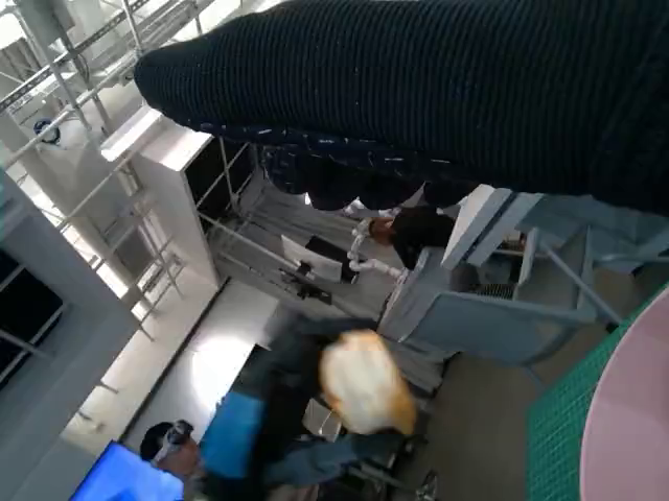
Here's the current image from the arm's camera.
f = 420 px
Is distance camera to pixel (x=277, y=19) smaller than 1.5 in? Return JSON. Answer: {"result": false}
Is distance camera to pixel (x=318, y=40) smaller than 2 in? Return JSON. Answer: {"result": false}
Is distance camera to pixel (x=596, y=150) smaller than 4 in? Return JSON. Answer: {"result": true}
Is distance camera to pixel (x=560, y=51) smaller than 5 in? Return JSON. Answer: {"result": true}
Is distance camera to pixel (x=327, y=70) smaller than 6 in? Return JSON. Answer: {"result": true}
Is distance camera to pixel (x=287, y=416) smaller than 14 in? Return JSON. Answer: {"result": true}
